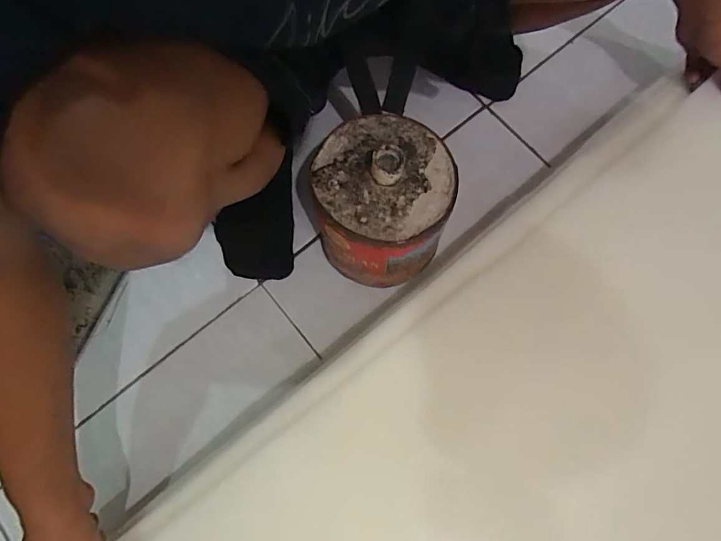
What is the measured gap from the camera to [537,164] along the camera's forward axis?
2.000 ft

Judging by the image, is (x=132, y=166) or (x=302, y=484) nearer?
(x=132, y=166)

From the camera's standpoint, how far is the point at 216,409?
53.4 cm

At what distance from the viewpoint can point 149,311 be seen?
0.57 m

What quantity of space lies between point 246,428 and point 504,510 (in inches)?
10.72

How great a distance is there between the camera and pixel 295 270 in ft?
1.89

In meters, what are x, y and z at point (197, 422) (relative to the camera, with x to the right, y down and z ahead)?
(-0.193, 0.180, 0.529)

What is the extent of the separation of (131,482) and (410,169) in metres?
0.47

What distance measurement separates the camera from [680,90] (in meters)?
0.55

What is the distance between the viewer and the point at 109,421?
0.54 m

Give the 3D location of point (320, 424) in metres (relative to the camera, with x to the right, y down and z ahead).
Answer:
(-0.043, 0.165, 0.480)

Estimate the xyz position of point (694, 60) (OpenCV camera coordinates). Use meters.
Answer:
(0.413, -0.260, 0.553)

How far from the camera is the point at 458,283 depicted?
504 millimetres

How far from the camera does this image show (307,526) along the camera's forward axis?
0.45 meters

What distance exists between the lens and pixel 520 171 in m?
0.61

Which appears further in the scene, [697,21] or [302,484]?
[697,21]

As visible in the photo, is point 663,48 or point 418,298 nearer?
point 418,298

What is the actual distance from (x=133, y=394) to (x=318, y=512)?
0.27 meters

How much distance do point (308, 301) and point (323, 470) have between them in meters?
0.20

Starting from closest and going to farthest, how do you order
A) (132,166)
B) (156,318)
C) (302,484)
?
1. (132,166)
2. (302,484)
3. (156,318)

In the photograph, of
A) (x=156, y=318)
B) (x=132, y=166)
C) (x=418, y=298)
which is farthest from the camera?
(x=156, y=318)

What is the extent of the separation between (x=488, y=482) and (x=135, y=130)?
41.7 cm

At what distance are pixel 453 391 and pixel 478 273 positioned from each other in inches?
5.24
